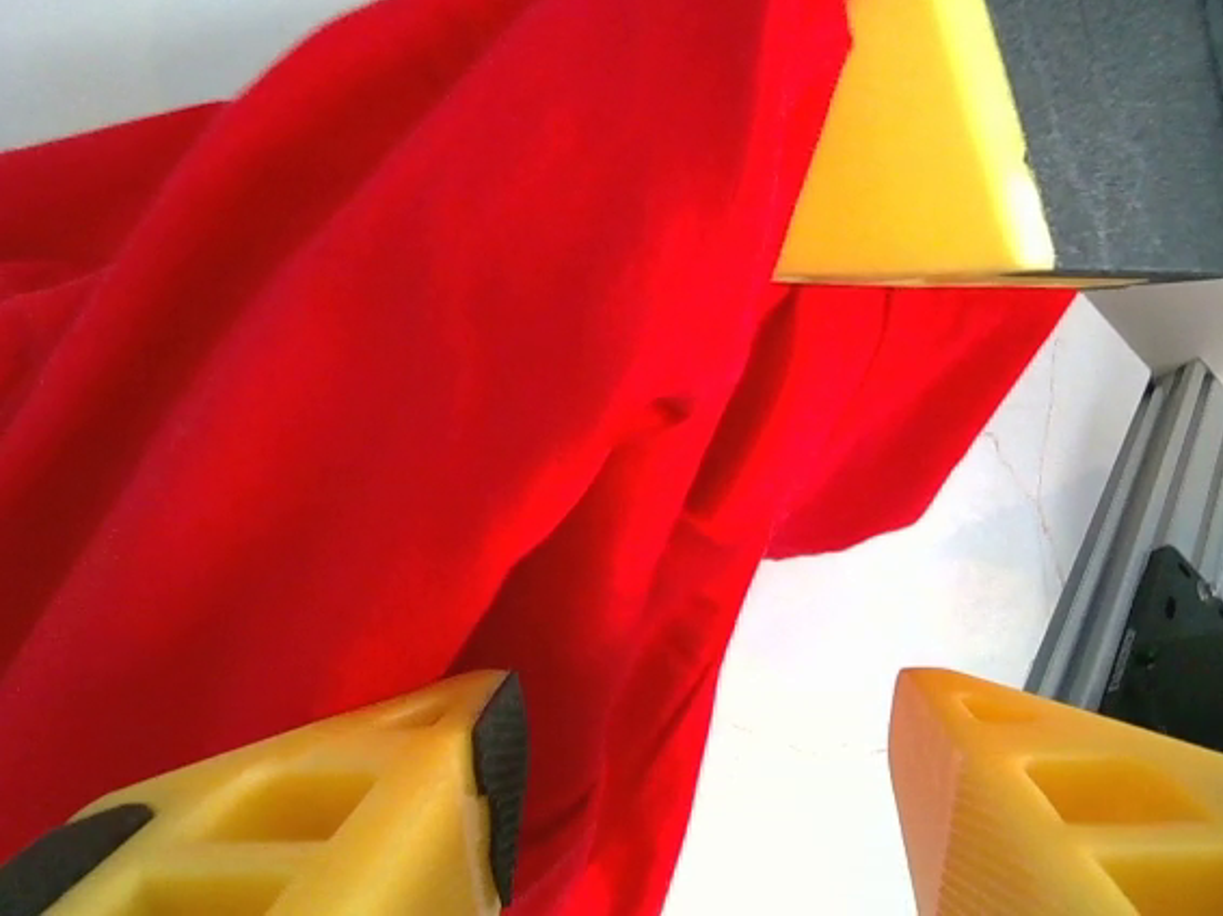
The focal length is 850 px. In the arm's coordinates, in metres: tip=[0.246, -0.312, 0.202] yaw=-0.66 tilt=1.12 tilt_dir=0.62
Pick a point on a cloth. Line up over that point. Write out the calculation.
Cloth: pixel (411, 374)
Going straight down, the gripper lands at: (363, 860)
Error right in the image ≈ -0.039 m (measured parallel to the ground, though from here the point appears right of the landing spot)
Error up in the image ≈ 0.029 m
Image right, in the arm's axes = (cos(yaw), sin(yaw)) = (cos(-0.66), sin(-0.66)) = (0.790, -0.613)
Image up, in the arm's axes = (-sin(yaw), cos(yaw)) = (0.613, 0.790)
Move = error right × image right + error up × image up = -0.039 × (0.790, -0.613) + 0.029 × (0.613, 0.790) = (-0.013, 0.047) m
Target = tip + move = (0.246, -0.312) + (-0.013, 0.047) = (0.233, -0.265) m
Distance to move = √((-0.013)² + 0.047²) = 0.049 m
Lined up already (within 0.02 m)? 0.049 ≥ 0.02, so no
